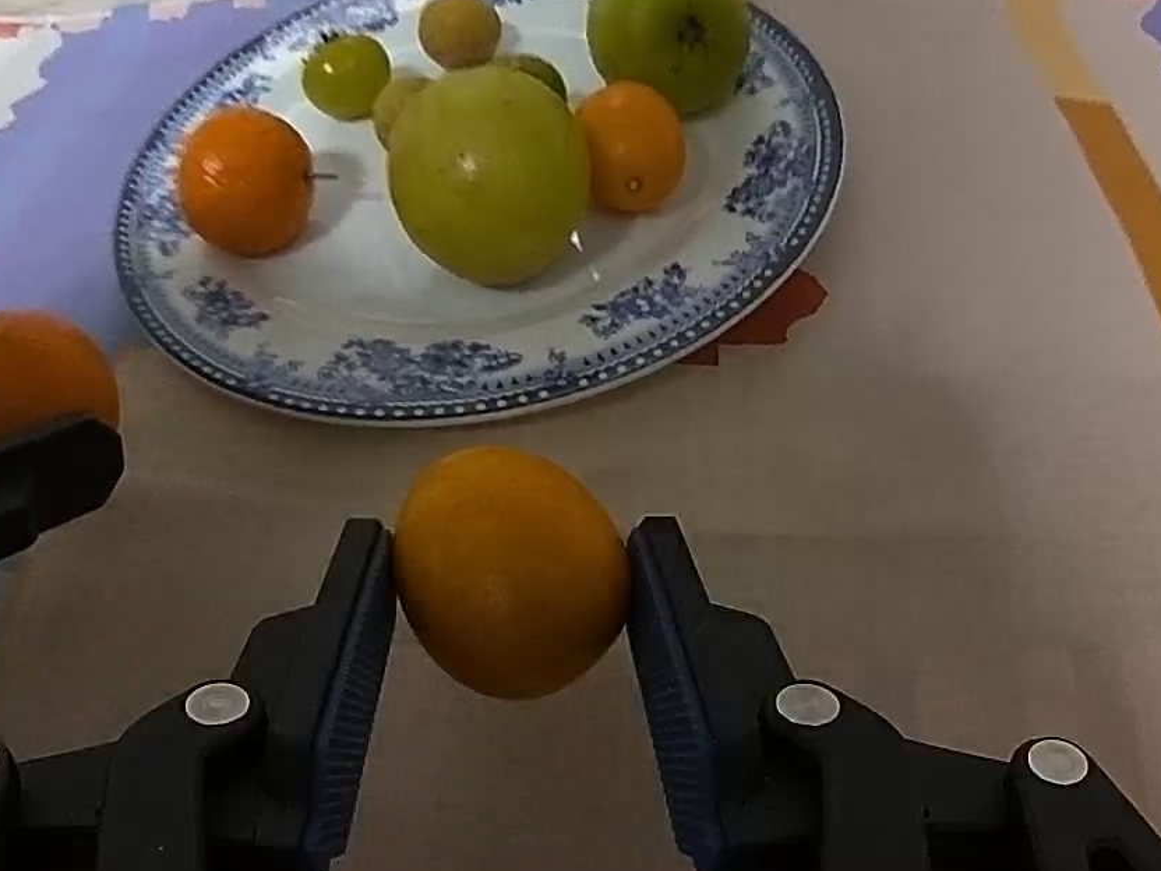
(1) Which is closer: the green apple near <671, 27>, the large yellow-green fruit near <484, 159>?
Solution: large yellow-green fruit
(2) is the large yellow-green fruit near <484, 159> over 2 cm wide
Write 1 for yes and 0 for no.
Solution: 1
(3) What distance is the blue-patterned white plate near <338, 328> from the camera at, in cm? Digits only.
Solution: 20.6
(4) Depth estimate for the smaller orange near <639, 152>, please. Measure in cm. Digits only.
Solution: 21.1
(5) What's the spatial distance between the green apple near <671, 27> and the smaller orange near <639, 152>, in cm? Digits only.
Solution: 4.5
